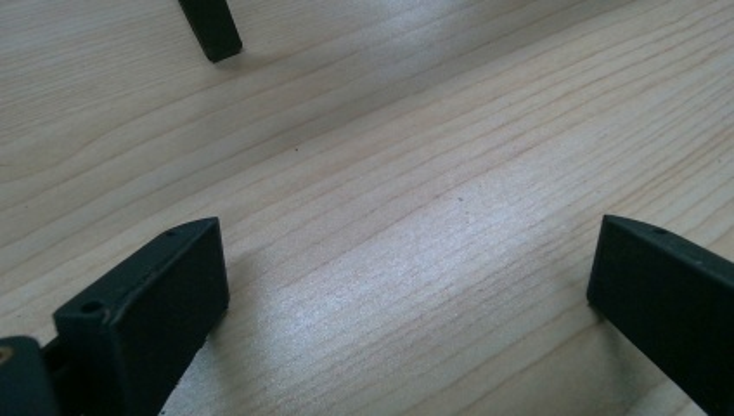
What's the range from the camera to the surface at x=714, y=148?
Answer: 130 millimetres
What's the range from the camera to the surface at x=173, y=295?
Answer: 68 millimetres
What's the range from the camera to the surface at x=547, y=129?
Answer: 135 millimetres
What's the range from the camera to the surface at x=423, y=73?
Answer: 148 millimetres
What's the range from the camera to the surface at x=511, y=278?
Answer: 111 millimetres
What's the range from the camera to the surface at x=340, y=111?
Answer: 140 millimetres
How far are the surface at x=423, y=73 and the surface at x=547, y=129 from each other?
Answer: 51 millimetres
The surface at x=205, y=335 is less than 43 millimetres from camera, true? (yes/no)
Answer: no
